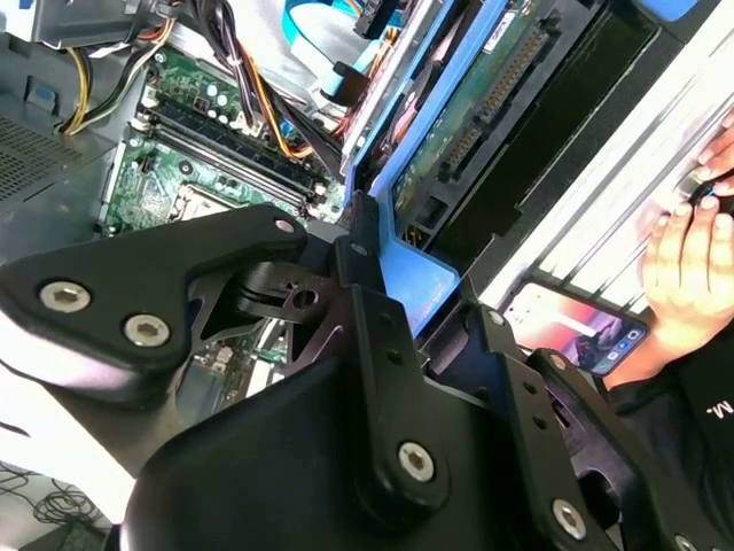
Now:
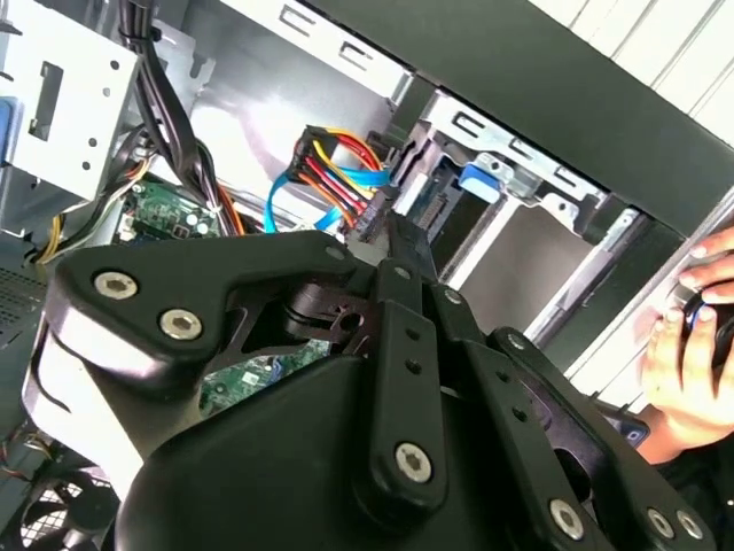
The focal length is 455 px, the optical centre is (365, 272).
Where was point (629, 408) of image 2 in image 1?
[630, 308]
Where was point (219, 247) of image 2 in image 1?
on the gripper
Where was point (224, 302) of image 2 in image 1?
on the gripper
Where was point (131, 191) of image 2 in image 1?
[153, 59]
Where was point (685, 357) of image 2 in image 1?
[684, 248]
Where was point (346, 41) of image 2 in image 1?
out of view
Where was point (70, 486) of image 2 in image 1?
hidden
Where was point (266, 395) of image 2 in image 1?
on the gripper
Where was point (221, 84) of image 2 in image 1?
out of view
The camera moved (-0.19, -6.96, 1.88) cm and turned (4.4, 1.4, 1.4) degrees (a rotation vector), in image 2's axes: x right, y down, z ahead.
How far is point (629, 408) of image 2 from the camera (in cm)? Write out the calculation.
Match in image 1: (630, 308)
Lens distortion: small
Corrected for the turn = (630, 308) rotated by (-4.4, -1.4, -1.4) degrees = (619, 336)
Parallax in y = 336 - 408 = -72 px
Pixels from centre = 336 - 272 = 64 px
Depth = (focal length × move down - pixels from centre × move ahead) / parallax = (455 × (-6.96) - 64 × 1.88) / (-72) = (-3166.8 - 120.32) / (-72) = -3287.12 / (-72) = 45.7 cm
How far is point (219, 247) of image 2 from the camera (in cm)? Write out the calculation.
Match in image 1: it moves with the camera, so can't triangulate
Depth ≈ 9.3 cm
